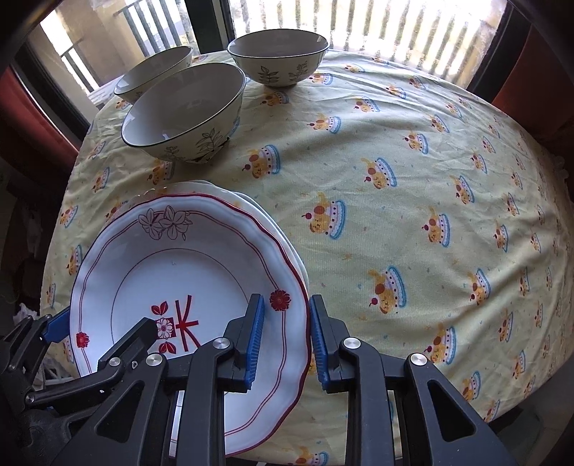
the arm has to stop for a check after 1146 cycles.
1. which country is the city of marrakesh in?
morocco
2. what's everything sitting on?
a table with a patterned pale yellow cloth
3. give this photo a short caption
black gripper over plates near three bowls
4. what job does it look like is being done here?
handling or stacking dishes
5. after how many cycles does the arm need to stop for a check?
it needs to stop after 1146 cycles.
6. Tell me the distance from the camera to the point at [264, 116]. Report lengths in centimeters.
22.4 centimetres
